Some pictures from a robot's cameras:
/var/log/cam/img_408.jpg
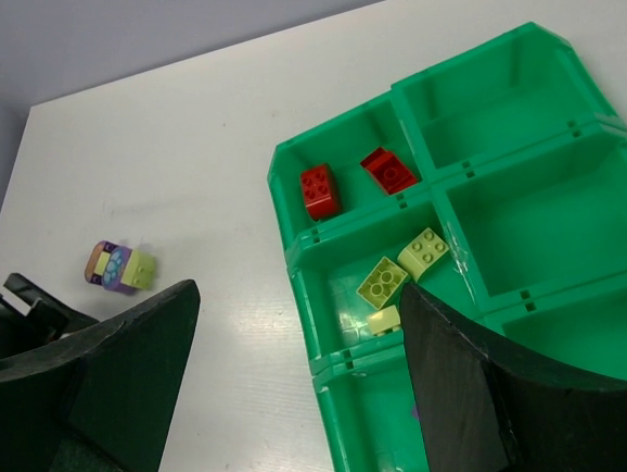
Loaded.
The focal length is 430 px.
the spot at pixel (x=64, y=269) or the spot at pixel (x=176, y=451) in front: the spot at pixel (x=176, y=451)
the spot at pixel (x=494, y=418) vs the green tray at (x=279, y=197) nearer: the spot at pixel (x=494, y=418)
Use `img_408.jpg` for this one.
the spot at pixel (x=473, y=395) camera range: 0.079 metres
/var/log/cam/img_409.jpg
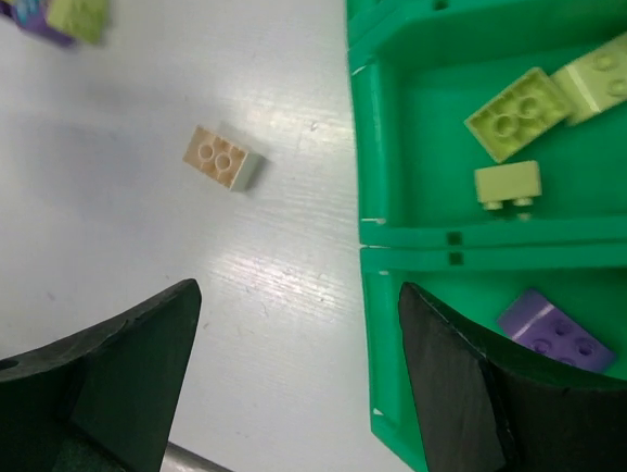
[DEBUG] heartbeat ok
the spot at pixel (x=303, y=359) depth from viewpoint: 0.312 metres
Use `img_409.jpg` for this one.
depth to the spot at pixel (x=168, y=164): 0.339 metres
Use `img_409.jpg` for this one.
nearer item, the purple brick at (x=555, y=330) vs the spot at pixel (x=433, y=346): the spot at pixel (x=433, y=346)
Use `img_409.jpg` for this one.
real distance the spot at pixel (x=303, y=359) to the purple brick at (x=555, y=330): 0.165 metres
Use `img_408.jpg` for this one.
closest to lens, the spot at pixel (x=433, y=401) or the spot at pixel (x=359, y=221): the spot at pixel (x=433, y=401)
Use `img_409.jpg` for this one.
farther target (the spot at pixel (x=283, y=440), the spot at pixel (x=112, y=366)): the spot at pixel (x=283, y=440)
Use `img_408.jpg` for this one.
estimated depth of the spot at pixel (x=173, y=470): 0.483 metres
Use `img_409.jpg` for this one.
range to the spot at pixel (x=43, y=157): 0.378 metres
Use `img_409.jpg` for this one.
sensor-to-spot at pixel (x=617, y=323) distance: 0.246 metres
